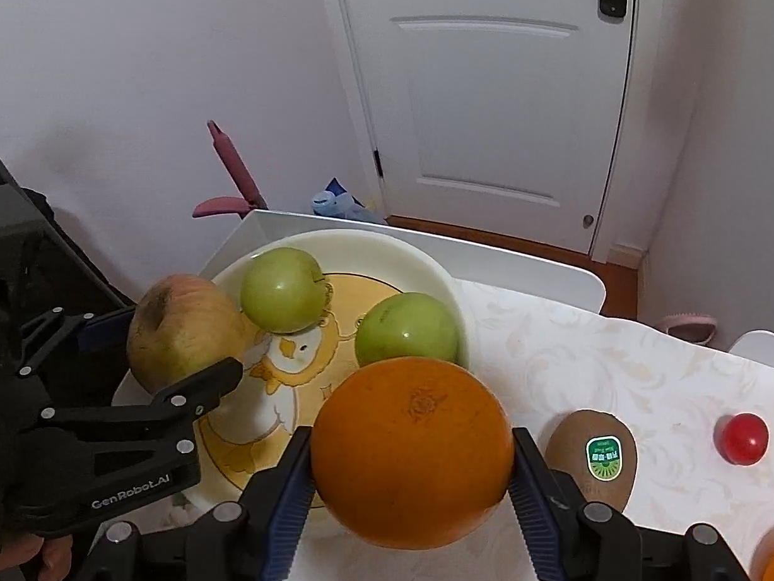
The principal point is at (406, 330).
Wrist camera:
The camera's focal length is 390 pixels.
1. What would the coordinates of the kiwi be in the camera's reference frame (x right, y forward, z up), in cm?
(8.2, 15.6, -4.8)
